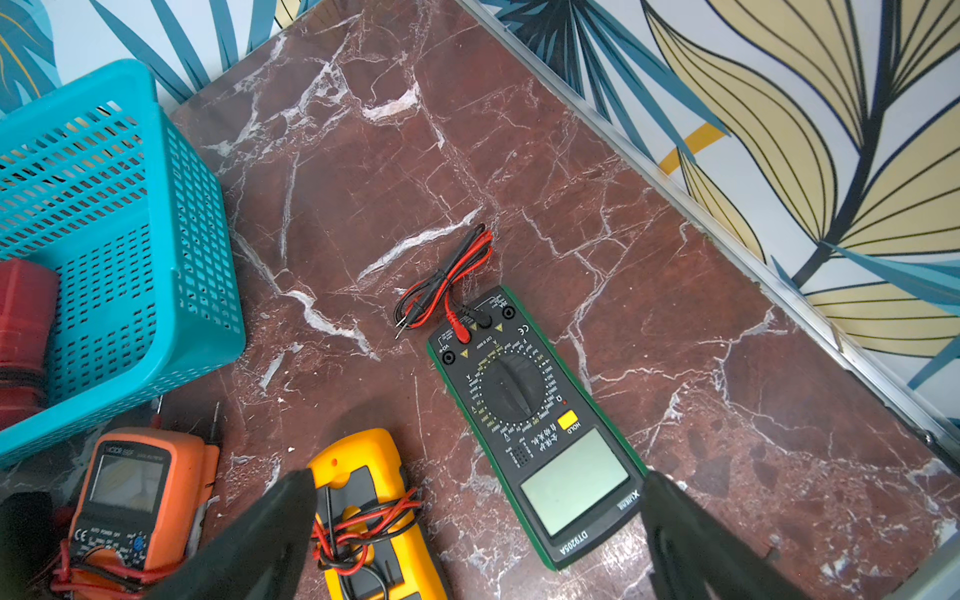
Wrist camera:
Could you tell me how far to the left or right the green multimeter at (x=571, y=471) is from the fingers? I need it in millimeters. Answer in a sentence.
=> The left-right offset of the green multimeter at (x=571, y=471) with respect to the end effector is 65 millimeters right.
Give me the in-plane correction for aiming the gripper at the small yellow multimeter at (x=375, y=559). I need it in millimeters. Answer in a sentence.
=> Getting the TCP in line with the small yellow multimeter at (x=375, y=559) takes 64 millimeters left and 153 millimeters down.
What's the remaining forward stroke to the small yellow multimeter at (x=375, y=559)? I need it in millimeters. Answer in a sentence.
=> The forward distance from the fingertips along the gripper's pointing direction to the small yellow multimeter at (x=375, y=559) is 62 millimeters.
I'd like the distance from the camera to the green multimeter at (x=571, y=471). I need it in millimeters. Answer in a sentence.
=> From where the picture was taken, the green multimeter at (x=571, y=471) is about 225 millimeters away.
